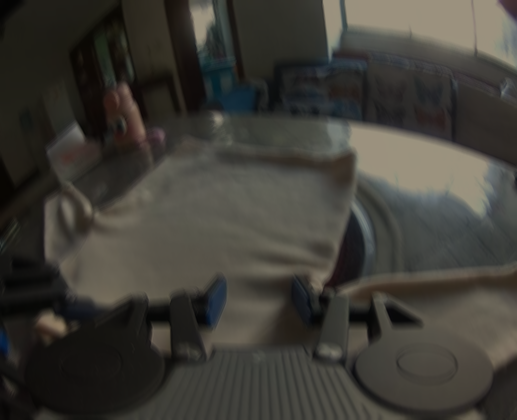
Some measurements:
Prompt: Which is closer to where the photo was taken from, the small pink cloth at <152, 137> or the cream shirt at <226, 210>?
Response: cream shirt

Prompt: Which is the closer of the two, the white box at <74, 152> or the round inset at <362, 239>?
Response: round inset

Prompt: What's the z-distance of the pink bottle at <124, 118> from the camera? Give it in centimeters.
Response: 44.2

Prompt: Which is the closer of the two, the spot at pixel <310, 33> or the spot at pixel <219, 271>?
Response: spot at pixel <219, 271>

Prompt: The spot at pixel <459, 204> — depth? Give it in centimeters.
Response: 21.1

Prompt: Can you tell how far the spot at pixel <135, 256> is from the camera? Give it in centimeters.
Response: 21.5

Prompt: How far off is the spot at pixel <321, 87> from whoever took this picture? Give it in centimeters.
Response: 139.7

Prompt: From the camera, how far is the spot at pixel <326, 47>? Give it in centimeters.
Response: 141.2

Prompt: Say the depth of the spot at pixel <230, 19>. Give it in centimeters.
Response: 153.2

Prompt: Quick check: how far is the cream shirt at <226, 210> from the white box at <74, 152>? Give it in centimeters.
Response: 43.7

